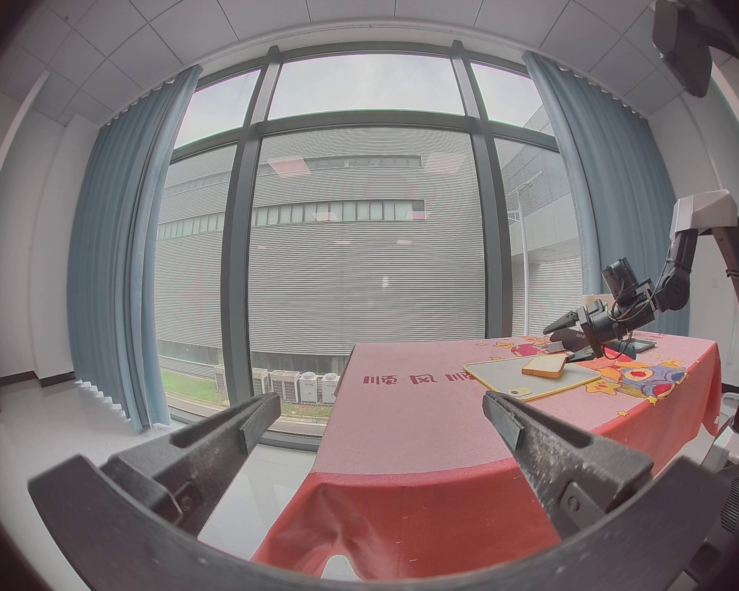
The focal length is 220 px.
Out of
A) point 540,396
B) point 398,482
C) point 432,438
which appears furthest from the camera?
point 540,396

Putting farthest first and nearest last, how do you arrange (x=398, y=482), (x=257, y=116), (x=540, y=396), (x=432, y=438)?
(x=257, y=116) > (x=540, y=396) > (x=432, y=438) > (x=398, y=482)

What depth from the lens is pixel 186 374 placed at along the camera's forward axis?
117.7cm

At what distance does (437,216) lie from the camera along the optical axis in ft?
3.767

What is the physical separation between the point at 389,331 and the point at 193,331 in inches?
48.56

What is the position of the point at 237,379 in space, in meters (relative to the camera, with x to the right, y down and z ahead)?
(-0.736, 0.470, 1.066)

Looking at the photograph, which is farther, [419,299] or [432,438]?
[419,299]

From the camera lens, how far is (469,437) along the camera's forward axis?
8.58 inches

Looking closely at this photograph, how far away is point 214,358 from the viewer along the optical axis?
3.785 ft

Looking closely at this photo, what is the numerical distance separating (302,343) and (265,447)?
698 mm

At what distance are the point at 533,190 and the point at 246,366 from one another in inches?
81.82

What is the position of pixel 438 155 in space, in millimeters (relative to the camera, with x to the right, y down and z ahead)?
(419, -851, 1141)

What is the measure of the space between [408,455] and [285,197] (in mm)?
1346

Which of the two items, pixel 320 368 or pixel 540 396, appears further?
pixel 320 368

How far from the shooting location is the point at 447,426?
24.8 centimetres

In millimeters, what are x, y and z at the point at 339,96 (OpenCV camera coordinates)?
(-219, -1373, 1163)

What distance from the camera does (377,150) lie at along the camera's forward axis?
1.153m

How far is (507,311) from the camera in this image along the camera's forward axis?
3.232ft

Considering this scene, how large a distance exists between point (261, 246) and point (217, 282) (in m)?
0.339

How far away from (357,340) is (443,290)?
54.0 cm

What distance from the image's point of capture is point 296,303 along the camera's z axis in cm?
118.7

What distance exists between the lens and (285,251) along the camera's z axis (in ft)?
3.879
